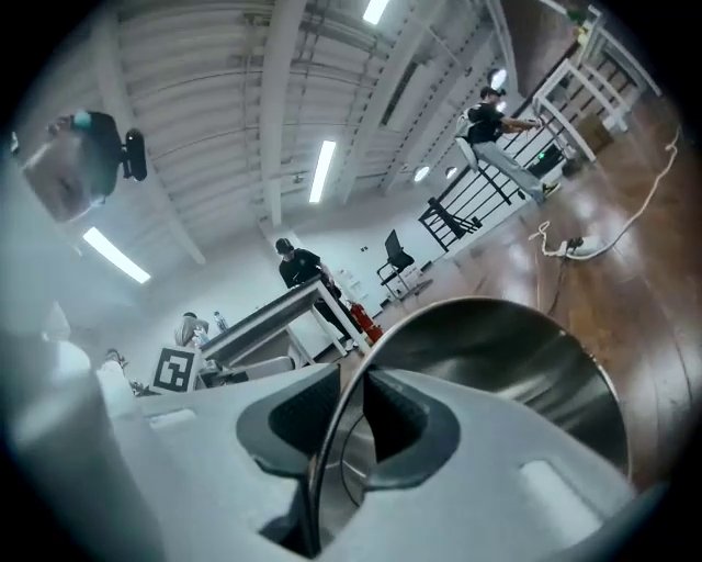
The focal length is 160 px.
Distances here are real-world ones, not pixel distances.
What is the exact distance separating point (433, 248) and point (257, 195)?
488.8 cm

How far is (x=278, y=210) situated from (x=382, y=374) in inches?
132.66

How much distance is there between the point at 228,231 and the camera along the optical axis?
2736 millimetres

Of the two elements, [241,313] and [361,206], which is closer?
[241,313]

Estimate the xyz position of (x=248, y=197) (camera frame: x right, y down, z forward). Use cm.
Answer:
(-187.0, -152.9, 246.2)

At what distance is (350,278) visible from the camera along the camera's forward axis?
3220 millimetres

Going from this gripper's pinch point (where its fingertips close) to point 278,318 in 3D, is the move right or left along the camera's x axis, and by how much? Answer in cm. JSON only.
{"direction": "left", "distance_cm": 62.7}

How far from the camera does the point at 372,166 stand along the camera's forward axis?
3911mm

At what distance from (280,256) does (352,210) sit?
2332mm

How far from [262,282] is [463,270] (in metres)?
3.16

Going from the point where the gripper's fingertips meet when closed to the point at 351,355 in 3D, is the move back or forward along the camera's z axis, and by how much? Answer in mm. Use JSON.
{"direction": "forward", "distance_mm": 1590}

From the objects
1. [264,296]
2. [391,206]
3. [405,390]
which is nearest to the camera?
[405,390]

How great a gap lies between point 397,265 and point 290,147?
8.469 feet

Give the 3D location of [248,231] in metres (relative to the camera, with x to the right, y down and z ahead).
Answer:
(-2.235, -1.104, 3.092)

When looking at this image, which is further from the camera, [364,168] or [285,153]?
[364,168]

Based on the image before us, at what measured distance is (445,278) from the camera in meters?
1.80

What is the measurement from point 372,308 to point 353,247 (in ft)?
5.16

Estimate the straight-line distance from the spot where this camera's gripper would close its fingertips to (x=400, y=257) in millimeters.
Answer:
2403

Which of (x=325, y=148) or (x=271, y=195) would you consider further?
(x=271, y=195)

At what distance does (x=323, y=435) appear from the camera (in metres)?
0.08

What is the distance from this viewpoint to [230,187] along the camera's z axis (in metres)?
2.06

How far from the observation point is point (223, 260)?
8.933ft

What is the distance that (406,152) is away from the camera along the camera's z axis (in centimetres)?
378.6

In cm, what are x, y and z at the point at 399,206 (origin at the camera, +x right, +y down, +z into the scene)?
(151.3, -249.2, 503.9)

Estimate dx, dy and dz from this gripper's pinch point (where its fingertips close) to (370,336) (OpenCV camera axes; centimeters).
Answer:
(15.8, 43.3, 135.0)

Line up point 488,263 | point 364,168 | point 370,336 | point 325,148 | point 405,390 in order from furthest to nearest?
point 364,168 → point 325,148 → point 370,336 → point 488,263 → point 405,390

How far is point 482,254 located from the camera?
145.0 centimetres
